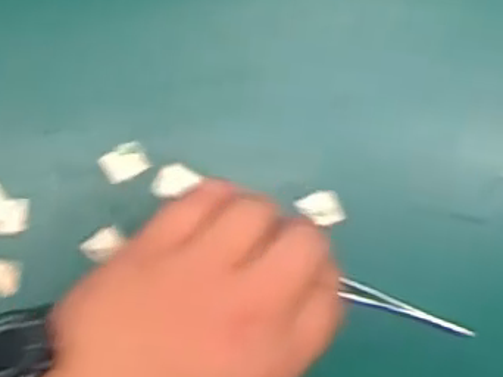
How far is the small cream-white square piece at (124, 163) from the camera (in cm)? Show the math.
Edge pixels: (104, 175), (144, 151)
True size ≈ 2.3 cm
Size in pixels = √((144 - 104)² + (175 - 151)²) = 47 px
Focal length ≈ 830 px
Depth = focal length × true size / size in pixels = 830 × 2.3 / 47 = 40.6 cm
